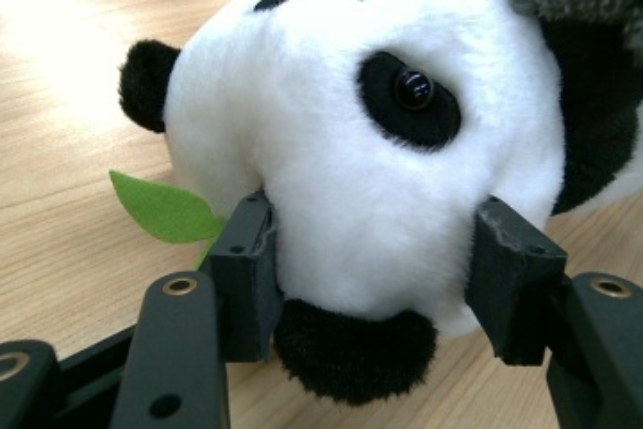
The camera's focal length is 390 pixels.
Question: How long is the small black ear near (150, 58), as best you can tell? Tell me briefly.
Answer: Somewhere around 29 millimetres.

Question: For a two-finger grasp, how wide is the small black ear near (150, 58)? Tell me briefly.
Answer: roughly 17 millimetres

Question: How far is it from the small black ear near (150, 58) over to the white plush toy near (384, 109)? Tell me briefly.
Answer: Around 85 millimetres, point to point.

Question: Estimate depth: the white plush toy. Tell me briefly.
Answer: 98 millimetres, roughly.

